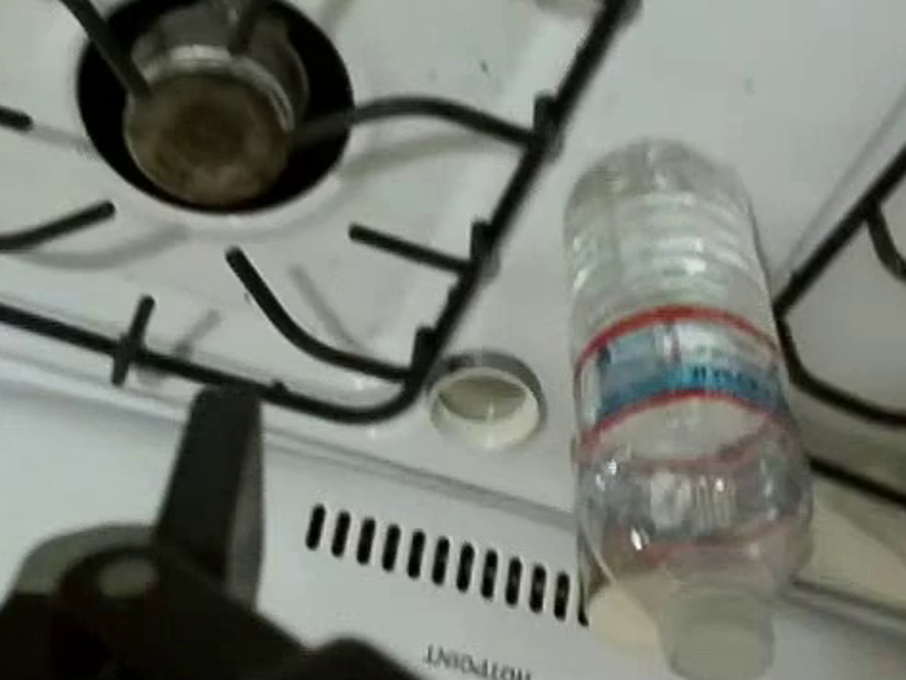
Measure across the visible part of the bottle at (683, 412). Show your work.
Physical size ≈ 5.7 cm
Opposite edges: (578, 416), (789, 408)
Size in the image = √((789 − 578)² + (416 − 408)²) = 211 px
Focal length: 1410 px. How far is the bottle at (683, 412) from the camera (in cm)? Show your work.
Distance = focal length × physical size ÷ size in the image = 1410 × 5.7 ÷ 211 = 38.1 cm
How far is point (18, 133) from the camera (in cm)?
52.6
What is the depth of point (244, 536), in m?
0.131
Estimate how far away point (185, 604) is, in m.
0.111
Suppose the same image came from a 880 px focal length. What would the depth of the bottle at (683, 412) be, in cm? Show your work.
Distance = focal length × physical size ÷ size in the image = 880 × 5.7 ÷ 211 = 23.8 cm
